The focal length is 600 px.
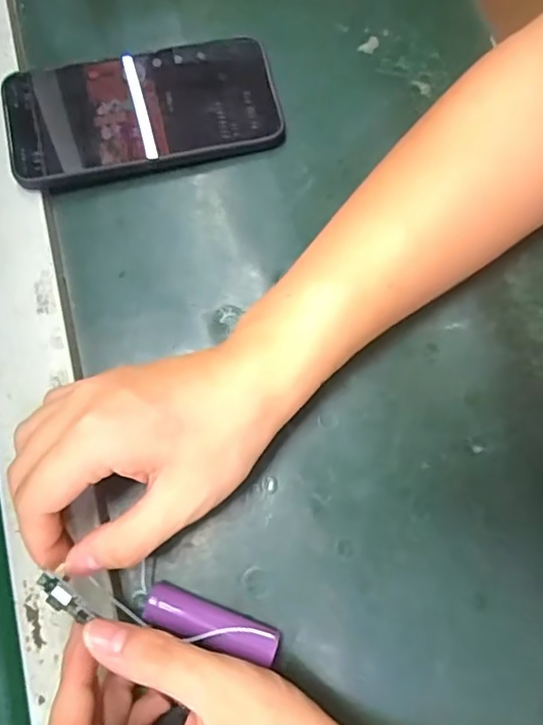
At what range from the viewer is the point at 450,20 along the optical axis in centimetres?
38.2

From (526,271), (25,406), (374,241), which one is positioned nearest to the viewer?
(374,241)

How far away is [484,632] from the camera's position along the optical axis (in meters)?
0.31

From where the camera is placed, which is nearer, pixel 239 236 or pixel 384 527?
pixel 384 527

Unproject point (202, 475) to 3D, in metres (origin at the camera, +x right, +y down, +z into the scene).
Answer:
(-0.031, 0.050, 0.266)

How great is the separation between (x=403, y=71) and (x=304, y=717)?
0.36m

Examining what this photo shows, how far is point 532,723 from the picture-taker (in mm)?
297

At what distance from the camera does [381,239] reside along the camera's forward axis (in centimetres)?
29.1

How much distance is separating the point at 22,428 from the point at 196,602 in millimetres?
121

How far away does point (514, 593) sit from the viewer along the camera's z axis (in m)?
0.31

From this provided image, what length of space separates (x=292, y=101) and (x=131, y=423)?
0.773 ft

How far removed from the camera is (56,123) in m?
0.34

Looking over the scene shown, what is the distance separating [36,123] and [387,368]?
250 mm

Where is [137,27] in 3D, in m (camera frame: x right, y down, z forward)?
(-0.088, -0.220, 0.380)

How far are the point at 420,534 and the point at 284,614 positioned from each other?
0.08 metres

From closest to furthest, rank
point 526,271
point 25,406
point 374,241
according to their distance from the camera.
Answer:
point 374,241 → point 25,406 → point 526,271

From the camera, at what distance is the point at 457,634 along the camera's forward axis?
30.8 cm

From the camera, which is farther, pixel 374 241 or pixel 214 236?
pixel 214 236

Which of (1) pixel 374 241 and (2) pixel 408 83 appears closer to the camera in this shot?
(1) pixel 374 241

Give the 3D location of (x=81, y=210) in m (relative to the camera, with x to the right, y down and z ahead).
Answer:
(-0.113, -0.090, 0.347)

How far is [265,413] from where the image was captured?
278mm

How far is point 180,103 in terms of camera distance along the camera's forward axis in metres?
0.36

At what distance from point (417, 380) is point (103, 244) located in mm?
197
